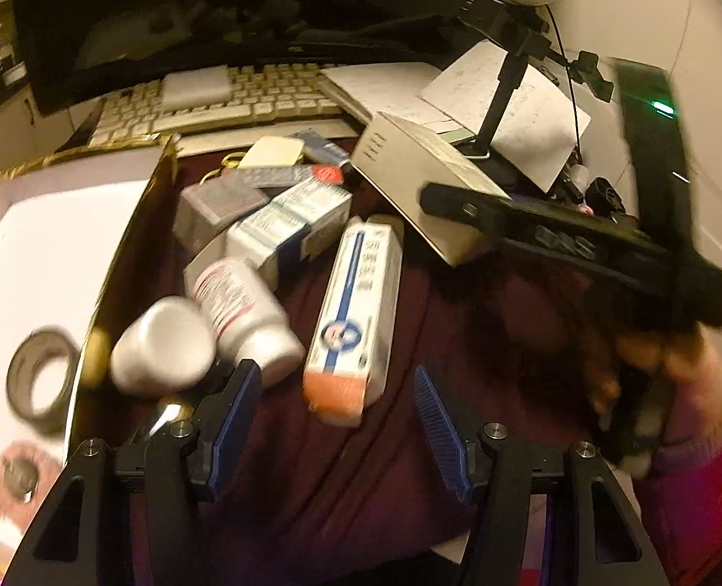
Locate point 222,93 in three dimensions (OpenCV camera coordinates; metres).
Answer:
(-0.138, -0.206, 0.265)

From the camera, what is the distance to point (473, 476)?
0.213 feet

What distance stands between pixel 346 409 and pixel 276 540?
0.069m

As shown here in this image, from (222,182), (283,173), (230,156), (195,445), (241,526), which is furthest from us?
(230,156)

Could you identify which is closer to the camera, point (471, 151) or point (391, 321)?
point (391, 321)

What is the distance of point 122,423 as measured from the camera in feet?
0.380

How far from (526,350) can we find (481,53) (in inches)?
14.63

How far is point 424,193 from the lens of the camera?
172 mm

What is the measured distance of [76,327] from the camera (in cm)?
13.4

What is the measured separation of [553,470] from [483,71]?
0.418 meters

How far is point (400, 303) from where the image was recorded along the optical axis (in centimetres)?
19.1

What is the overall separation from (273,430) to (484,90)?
1.308 ft

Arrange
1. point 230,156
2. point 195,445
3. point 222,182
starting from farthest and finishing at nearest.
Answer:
point 230,156
point 222,182
point 195,445

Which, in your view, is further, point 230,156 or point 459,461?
point 230,156

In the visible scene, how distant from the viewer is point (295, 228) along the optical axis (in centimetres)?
17.2

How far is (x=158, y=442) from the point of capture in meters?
0.063

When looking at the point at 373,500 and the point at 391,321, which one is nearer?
the point at 373,500

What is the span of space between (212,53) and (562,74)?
46.5 centimetres

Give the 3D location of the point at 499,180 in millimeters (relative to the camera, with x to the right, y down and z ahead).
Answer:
(140, -111, 289)

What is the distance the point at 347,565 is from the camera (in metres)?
0.102

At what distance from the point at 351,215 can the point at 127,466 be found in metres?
0.207

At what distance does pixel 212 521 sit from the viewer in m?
0.103

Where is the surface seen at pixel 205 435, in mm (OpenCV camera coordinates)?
(-39, 37, 71)
